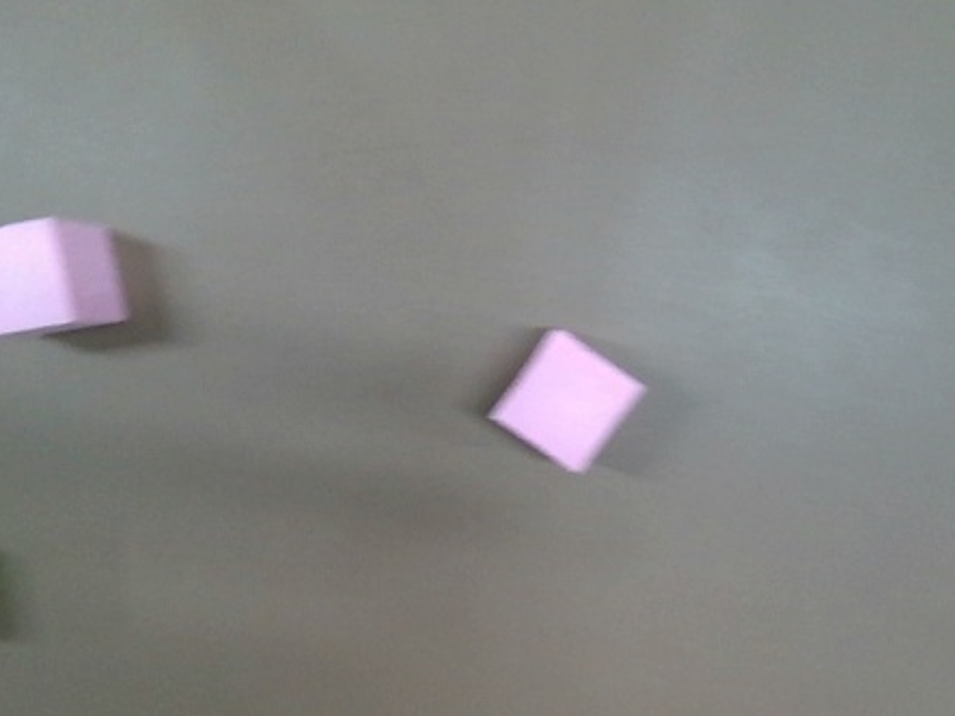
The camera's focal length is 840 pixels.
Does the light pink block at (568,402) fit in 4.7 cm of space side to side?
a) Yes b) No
b
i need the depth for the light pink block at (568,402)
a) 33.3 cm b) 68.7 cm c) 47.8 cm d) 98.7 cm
c
